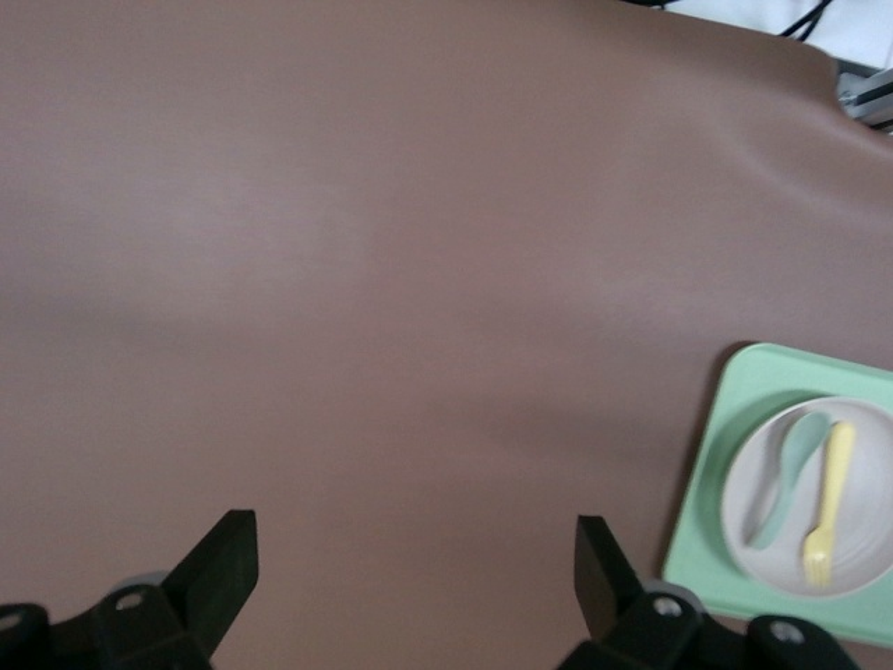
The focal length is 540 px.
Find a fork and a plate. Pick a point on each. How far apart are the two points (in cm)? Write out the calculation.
Fork: at (839, 450), depth ≈ 49.8 cm
Plate: at (863, 545), depth ≈ 51.5 cm
Offset across the image ≈ 10.1 cm
Depth offset = 51.5 − 49.8 = 1.7 cm
Straight-line distance = √(offset across the image² + depth offset²) = √(10.1² + 1.7²) = 10.2 cm
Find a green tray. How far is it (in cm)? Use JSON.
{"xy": [768, 377], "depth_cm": 50.2}
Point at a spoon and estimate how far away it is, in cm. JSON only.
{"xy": [807, 433], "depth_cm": 49.4}
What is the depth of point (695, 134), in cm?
47.8
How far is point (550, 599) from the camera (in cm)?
52.4
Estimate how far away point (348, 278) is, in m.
0.477
